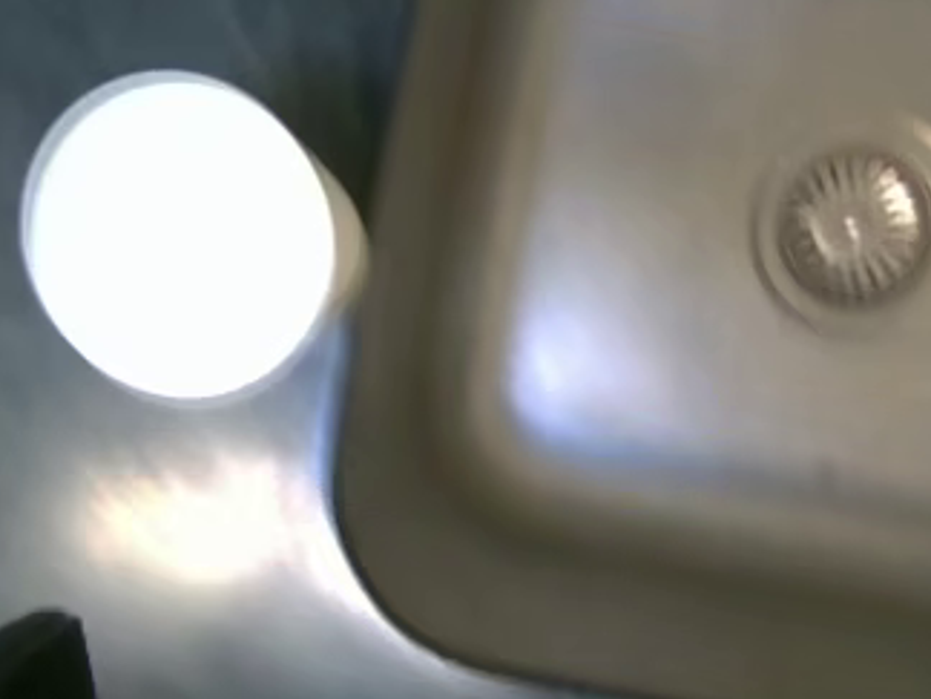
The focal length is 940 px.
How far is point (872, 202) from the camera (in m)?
0.306
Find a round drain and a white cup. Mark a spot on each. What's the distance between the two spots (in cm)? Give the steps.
Round drain: pixel (869, 225), depth ≈ 30.7 cm
White cup: pixel (179, 234), depth ≈ 21.9 cm
Difference in the image plane ≈ 19.2 cm
Depth difference = 30.7 - 21.9 = 8.8 cm
Straight-line distance = sqrt(difference in the image plane^2 + depth difference^2) = sqrt(19.2^2 + 8.8^2) = 21.1 cm
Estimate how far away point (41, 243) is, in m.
0.220
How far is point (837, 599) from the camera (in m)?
0.322
